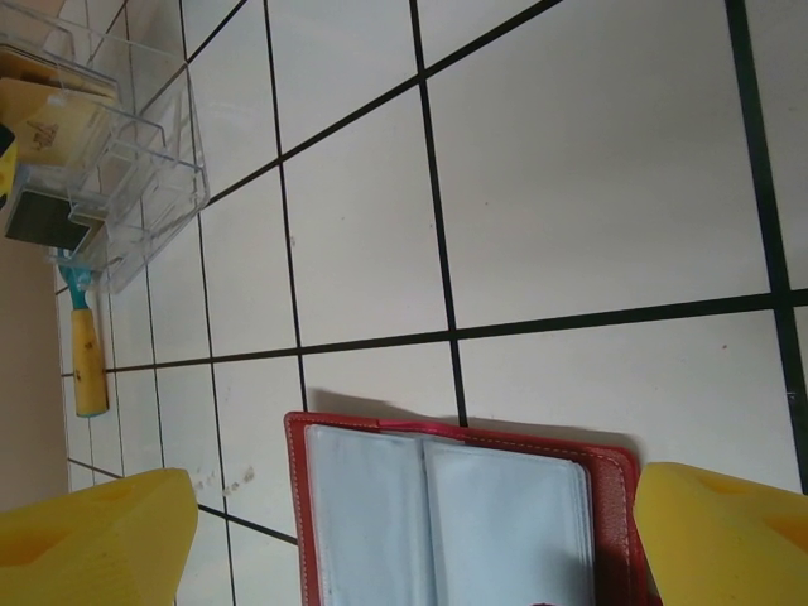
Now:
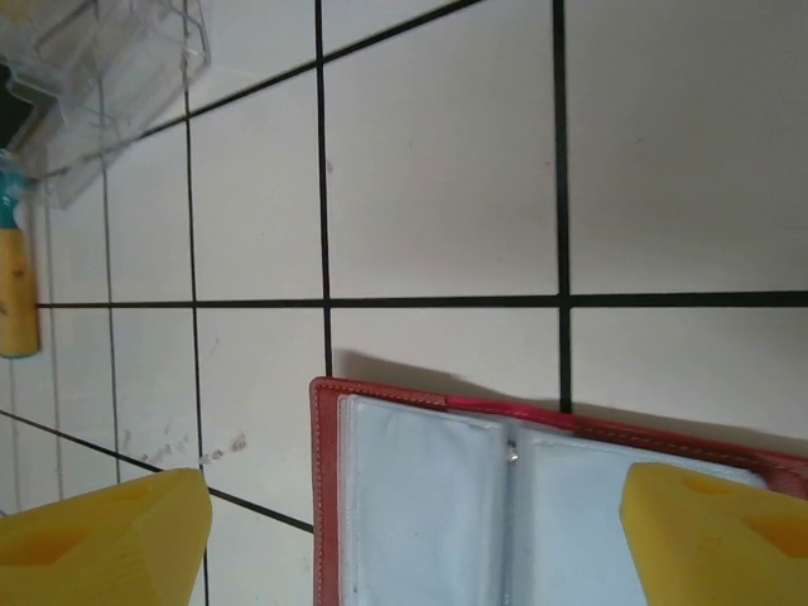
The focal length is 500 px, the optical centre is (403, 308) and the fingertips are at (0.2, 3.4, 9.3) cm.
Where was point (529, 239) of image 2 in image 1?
[425, 287]
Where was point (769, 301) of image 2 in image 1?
[583, 322]
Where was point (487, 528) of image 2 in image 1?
[414, 528]
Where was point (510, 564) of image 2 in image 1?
[432, 558]
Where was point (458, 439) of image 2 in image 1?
[386, 454]
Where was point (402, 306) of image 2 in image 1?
[348, 349]
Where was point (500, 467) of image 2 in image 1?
[417, 475]
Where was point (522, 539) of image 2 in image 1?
[436, 535]
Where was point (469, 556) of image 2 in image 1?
[403, 554]
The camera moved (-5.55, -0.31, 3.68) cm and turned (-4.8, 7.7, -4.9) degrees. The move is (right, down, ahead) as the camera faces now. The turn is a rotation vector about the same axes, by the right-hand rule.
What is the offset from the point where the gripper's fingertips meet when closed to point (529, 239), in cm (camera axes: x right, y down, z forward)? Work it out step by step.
Match in image 1: (425, 287)
Lens distortion: small
Corrected for the turn = (425, 287) rotated by (4.8, -7.7, 4.9) degrees = (361, 244)
Parallax in x = 361 - 529 = -168 px
Pixels from centre = 361 - 403 = -42 px
Depth = (focal length · move right - pixels from centre · move ahead) / parallax = (500 · (-5.55) - (-42) · 3.68) / (-168) = (-2775 - (-154.56)) / (-168) = -2620.44 / (-168) = 15.6 cm
Right of the camera = (x - centre x) · depth / focal length = (529 - 403) · 15.6 / 500 = 3.9 cm
Down from the camera = (y - centre y) · depth / focal length = (239 - 308) · 15.6 / 500 = -2.2 cm
From the fingertips = (right, down, depth) - fingertips = (3.9, -2.2, 15.6) - (0.2, 3.4, 9.3) = (3.7, -5.6, 6.3) cm
Would the fingertips close on that exact spot? no
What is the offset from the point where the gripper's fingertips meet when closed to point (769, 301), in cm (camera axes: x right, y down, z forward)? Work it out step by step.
Match in image 1: (583, 322)
Lens distortion: small
Corrected for the turn = (583, 322) rotated by (4.8, -7.7, 4.9) degrees = (510, 292)
Parallax in x = 510 - 769 = -259 px
Pixels from centre = 510 - 403 = 107 px
Depth = (focal length · move right - pixels from centre · move ahead) / parallax = (500 · (-5.55) - 107 · 3.68) / (-259) = (-2775 - 393.76) / (-259) = -3168.76 / (-259) = 12.2 cm
Right of the camera = (x - centre x) · depth / focal length = (769 - 403) · 12.2 / 500 = 8.9 cm
Down from the camera = (y - centre y) · depth / focal length = (301 - 308) · 12.2 / 500 = -0.2 cm
From the fingertips = (right, down, depth) - fingertips = (8.9, -0.2, 12.2) - (0.2, 3.4, 9.3) = (8.7, -3.6, 2.9) cm
Would the fingertips close on that exact spot? no
